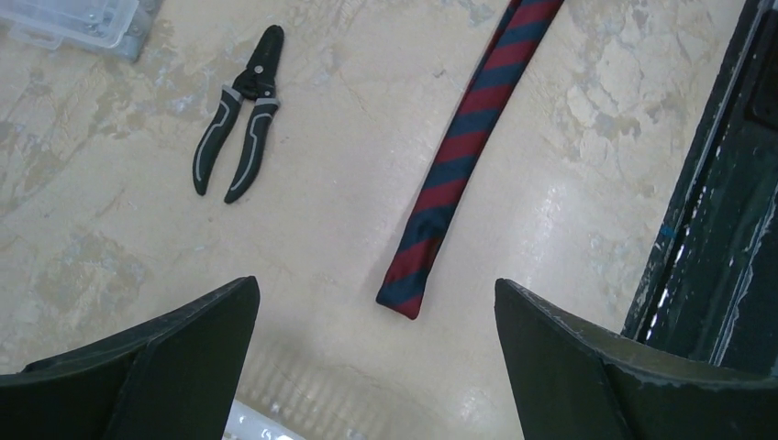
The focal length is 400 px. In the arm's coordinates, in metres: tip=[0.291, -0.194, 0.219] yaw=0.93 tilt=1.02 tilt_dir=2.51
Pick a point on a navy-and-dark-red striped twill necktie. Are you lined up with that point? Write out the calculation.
Navy-and-dark-red striped twill necktie: pixel (527, 17)
Spot straight below the gripper: (384, 291)
Error right in the image ≈ 0.138 m
Error up in the image ≈ 0.267 m
Image right, in the arm's axes = (cos(yaw), sin(yaw)) = (cos(0.93), sin(0.93)) = (0.598, 0.802)
Image up, in the arm's axes = (-sin(yaw), cos(yaw)) = (-0.802, 0.598)
Move = error right × image right + error up × image up = 0.138 × (0.598, 0.802) + 0.267 × (-0.802, 0.598) = (-0.132, 0.270) m
Target = tip + move = (0.291, -0.194) + (-0.132, 0.270) = (0.159, 0.076) m
Distance to move = √((-0.132)² + 0.270²) = 0.301 m
Lined up (within 0.02 m)? 0.301 ≥ 0.02, so no
